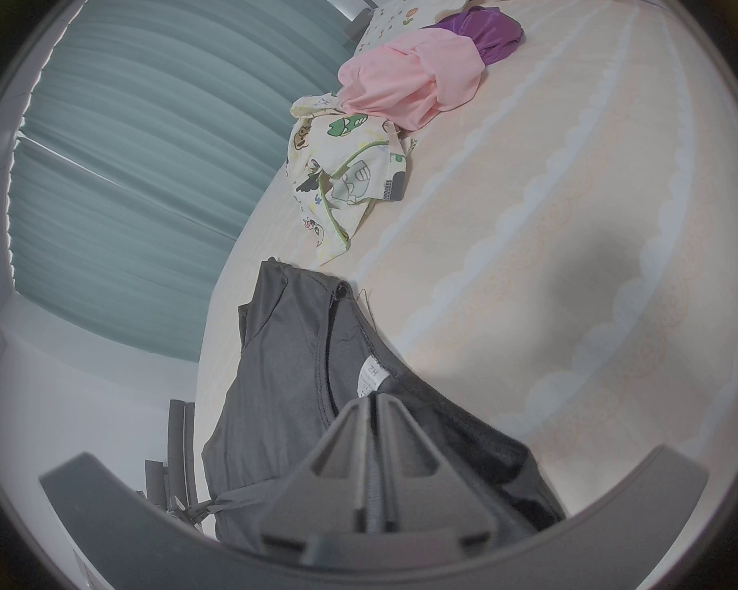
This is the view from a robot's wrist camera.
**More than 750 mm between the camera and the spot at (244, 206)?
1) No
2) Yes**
2) Yes

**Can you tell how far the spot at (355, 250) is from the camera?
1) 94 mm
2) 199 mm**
2) 199 mm

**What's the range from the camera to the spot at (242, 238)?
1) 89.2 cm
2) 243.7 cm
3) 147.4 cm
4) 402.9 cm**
1) 89.2 cm

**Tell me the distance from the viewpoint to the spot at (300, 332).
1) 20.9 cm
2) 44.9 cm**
1) 20.9 cm

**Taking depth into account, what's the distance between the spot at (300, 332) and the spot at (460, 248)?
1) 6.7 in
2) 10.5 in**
1) 6.7 in

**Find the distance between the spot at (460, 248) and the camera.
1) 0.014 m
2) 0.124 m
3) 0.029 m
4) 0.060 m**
2) 0.124 m

